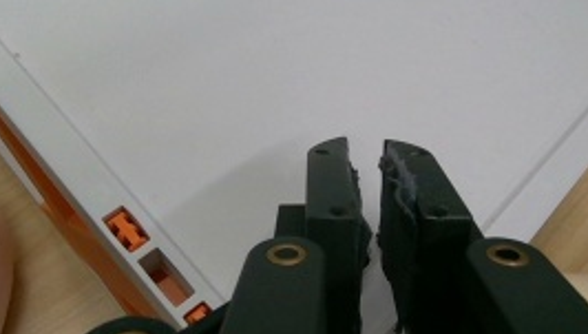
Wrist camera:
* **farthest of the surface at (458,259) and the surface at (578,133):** surface at (578,133)
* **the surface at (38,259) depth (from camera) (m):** 0.26
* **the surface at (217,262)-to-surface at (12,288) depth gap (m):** 0.15
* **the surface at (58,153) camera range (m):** 0.11
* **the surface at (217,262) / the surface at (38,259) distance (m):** 0.21
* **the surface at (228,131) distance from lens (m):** 0.12
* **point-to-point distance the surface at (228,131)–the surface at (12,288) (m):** 0.20
